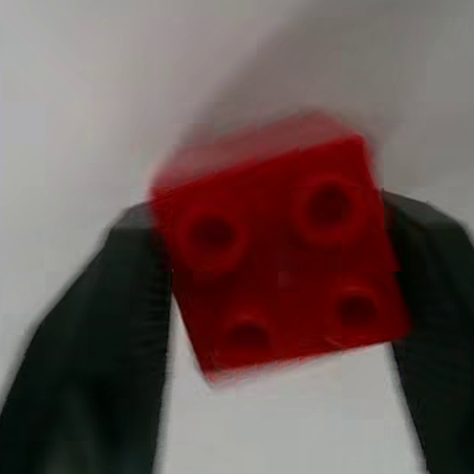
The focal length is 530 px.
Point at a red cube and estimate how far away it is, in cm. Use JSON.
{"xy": [270, 211], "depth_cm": 7.7}
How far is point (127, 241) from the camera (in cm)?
7.6
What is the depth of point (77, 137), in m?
0.105
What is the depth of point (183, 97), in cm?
10.4
